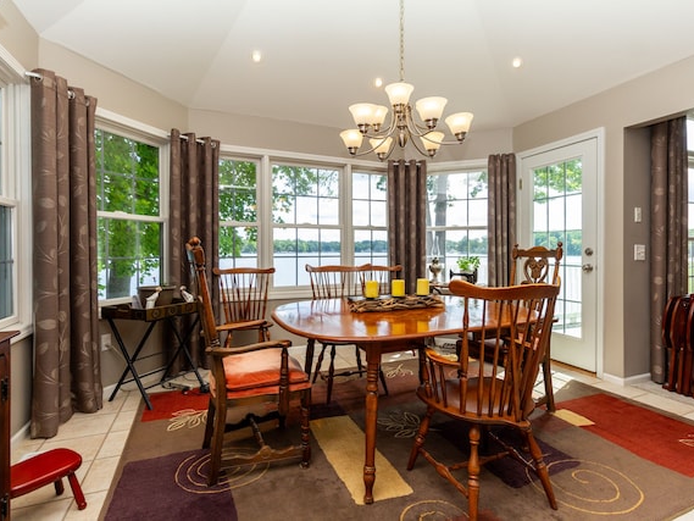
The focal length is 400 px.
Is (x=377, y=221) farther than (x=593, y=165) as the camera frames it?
Yes

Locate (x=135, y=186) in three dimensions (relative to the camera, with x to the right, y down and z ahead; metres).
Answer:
(-1.75, -0.62, 3.37)

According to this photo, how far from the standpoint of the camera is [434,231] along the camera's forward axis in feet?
15.3

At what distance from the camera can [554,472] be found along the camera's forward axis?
75.9 inches

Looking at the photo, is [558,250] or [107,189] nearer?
[558,250]

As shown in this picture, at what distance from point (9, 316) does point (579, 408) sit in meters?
3.66

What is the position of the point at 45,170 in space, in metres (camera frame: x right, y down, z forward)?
(-1.77, -0.53, 2.40)

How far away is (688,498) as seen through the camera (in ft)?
5.60

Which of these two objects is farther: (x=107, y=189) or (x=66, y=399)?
(x=107, y=189)

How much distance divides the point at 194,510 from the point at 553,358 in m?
3.43

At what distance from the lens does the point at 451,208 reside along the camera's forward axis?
462cm

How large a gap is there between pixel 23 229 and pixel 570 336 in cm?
428

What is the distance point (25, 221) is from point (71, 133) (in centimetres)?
62

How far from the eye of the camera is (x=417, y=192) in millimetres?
4426

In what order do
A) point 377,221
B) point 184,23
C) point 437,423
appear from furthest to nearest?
point 377,221 → point 184,23 → point 437,423

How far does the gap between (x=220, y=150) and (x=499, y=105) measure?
280 centimetres

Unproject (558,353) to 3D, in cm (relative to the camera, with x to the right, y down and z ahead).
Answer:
(203, 89, 378)

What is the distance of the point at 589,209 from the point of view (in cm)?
342

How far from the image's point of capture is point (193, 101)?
3670 mm

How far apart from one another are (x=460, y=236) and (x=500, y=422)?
323cm

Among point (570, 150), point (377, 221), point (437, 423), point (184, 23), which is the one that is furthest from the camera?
point (377, 221)

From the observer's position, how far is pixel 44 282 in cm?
241

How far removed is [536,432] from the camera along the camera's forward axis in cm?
234
